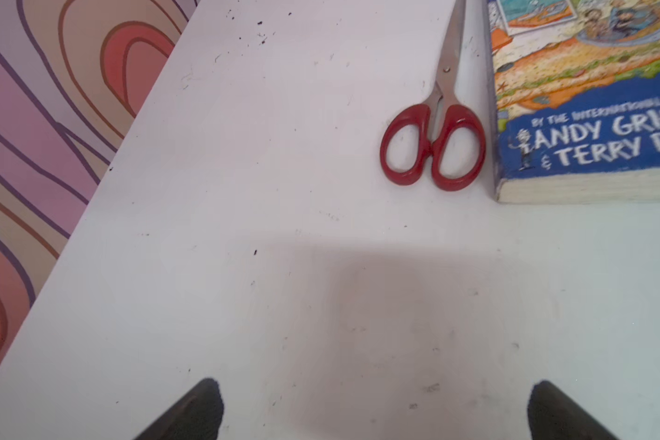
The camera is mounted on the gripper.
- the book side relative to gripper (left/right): right
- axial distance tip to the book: 103 mm
